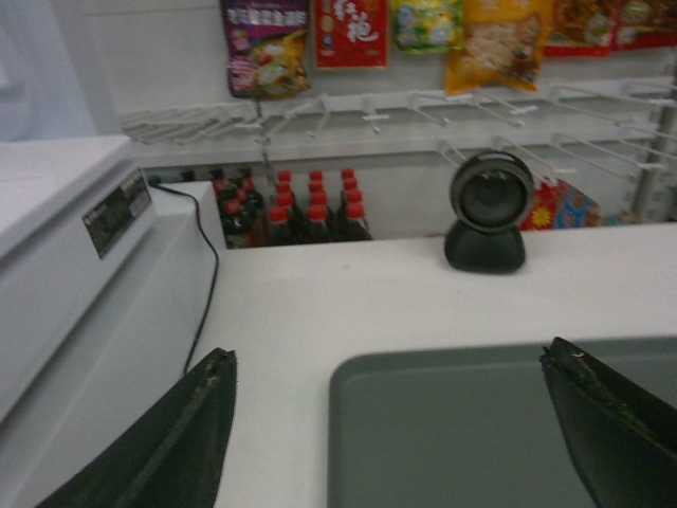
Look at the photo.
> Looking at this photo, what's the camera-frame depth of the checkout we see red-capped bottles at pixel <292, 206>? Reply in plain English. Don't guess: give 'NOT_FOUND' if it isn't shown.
About 82.8 centimeters from the camera.
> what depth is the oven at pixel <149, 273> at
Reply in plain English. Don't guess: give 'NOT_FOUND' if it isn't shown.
NOT_FOUND
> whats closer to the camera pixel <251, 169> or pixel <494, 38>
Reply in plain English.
Pixel <494, 38> is closer.
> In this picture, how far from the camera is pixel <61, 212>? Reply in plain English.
I'd say 26.5 centimeters.
